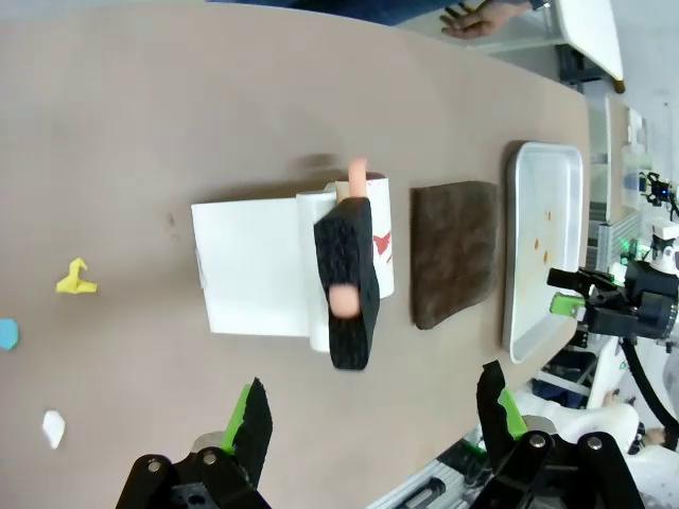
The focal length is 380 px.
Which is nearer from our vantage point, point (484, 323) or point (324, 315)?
point (324, 315)

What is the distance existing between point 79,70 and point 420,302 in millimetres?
397

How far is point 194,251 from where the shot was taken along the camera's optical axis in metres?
0.28

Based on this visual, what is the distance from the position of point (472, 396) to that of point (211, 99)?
0.55 meters

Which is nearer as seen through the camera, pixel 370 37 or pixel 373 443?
pixel 370 37

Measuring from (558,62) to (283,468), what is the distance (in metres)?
3.24

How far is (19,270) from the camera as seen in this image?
0.20 metres

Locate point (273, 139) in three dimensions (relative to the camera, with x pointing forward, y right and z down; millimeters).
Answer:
(302, -55, -99)

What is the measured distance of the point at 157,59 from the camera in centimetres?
23.3

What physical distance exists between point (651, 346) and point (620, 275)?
5.841 feet

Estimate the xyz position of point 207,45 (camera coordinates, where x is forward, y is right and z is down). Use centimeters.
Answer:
(25.3, -10.2, -16.6)

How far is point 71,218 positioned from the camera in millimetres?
219

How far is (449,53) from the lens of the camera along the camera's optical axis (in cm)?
41.0

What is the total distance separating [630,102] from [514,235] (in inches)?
124.26

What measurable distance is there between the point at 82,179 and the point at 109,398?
0.546ft

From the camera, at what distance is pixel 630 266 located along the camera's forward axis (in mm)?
372

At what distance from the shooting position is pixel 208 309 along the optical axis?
288 mm

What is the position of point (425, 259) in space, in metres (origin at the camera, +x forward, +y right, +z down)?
(0.421, 0.095, -0.001)

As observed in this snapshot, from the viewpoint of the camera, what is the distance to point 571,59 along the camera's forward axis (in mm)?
2393

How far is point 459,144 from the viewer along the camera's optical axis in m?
0.44

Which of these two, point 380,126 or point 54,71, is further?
point 380,126

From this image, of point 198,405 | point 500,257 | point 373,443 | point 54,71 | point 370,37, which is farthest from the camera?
point 500,257

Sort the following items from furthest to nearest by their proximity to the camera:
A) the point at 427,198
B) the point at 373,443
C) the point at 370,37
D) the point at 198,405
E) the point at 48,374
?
the point at 373,443
the point at 427,198
the point at 370,37
the point at 198,405
the point at 48,374
